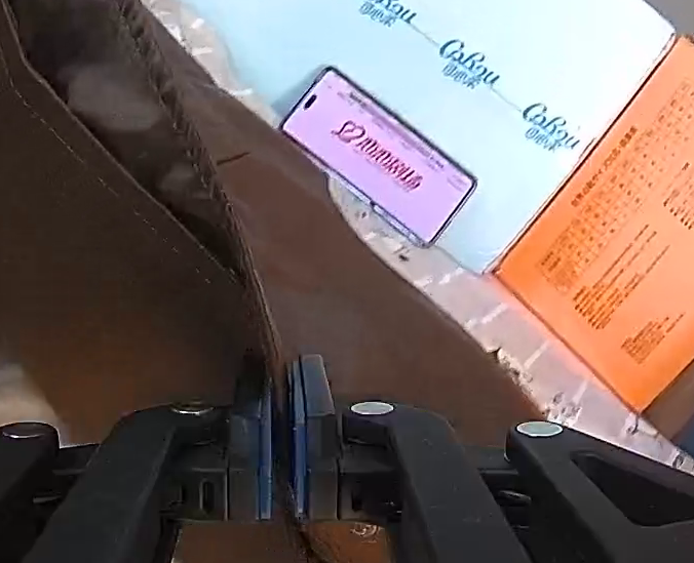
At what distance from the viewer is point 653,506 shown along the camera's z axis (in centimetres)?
7.6

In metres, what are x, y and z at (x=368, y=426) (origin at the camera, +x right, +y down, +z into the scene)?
(0.003, 0.019, 0.099)

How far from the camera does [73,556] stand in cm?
6.1

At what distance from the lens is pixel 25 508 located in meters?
0.072

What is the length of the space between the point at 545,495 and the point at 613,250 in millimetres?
635

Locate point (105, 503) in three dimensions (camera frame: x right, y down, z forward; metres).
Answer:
(-0.023, 0.022, 0.070)

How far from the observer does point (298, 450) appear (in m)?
0.103

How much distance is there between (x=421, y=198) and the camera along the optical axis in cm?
63.7

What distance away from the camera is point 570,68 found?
0.602m

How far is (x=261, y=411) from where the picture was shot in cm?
10.6

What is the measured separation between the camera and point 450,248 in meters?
0.671

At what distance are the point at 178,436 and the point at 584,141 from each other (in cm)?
58.8

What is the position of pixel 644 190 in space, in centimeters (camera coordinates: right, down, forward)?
(27.0, -7.6, 65.6)

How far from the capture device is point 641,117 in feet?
2.131
